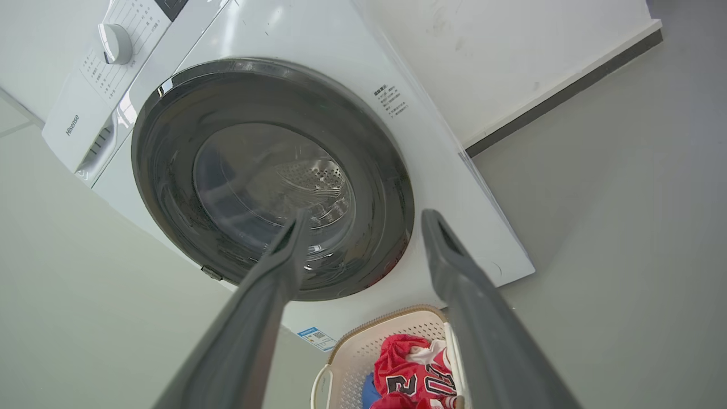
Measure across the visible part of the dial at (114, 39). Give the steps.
Actual size ≈ 5.3 cm
Edge pixels: (111, 24), (121, 64)
Size in the image = √((121 - 111)² + (64 - 24)²) = 41 px
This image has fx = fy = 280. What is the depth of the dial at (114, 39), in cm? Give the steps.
Distance from the camera = focal length · actual size / size in the image = 280 · 5.3 / 41 = 36.2 cm
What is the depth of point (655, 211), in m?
0.522
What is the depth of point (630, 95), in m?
0.755
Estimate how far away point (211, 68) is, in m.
0.353
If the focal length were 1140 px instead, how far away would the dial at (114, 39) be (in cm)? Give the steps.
Distance from the camera = focal length · actual size / size in the image = 1140 · 5.3 / 41 = 147.4 cm
